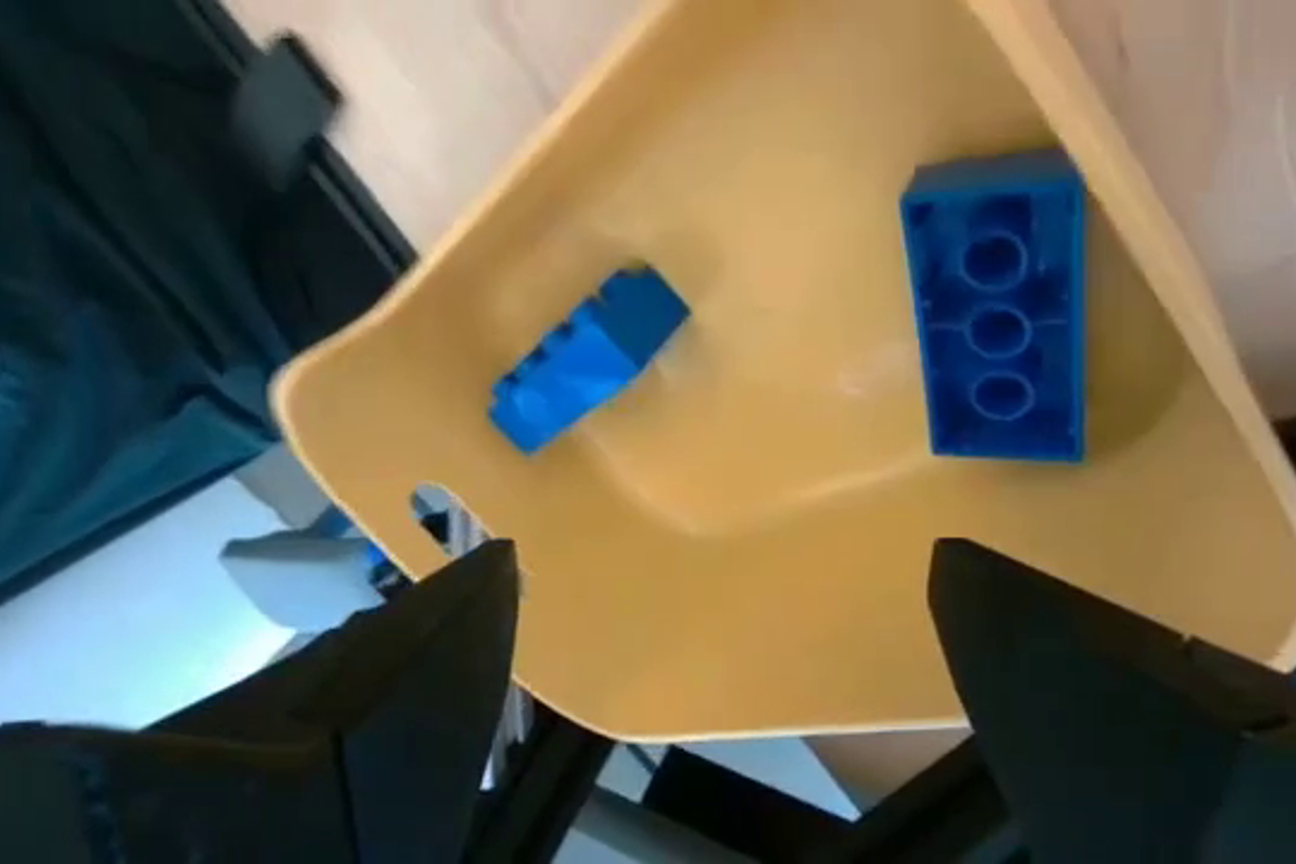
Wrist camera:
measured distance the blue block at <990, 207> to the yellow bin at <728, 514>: 137 mm
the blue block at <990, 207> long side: 62 mm
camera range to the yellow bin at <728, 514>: 257 mm
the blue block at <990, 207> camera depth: 145 mm
